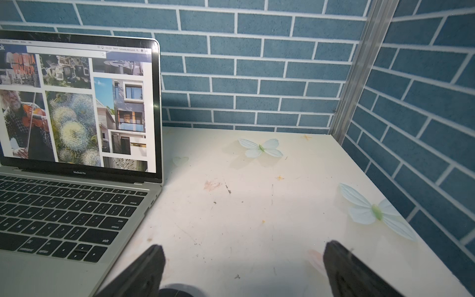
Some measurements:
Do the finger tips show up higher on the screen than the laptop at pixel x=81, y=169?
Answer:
No.
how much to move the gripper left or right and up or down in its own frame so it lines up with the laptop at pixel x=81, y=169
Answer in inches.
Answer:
The gripper should go 11.1 inches left and 2.6 inches down.
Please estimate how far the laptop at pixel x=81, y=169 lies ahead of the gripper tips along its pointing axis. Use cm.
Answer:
Approx. 18.7 centimeters.
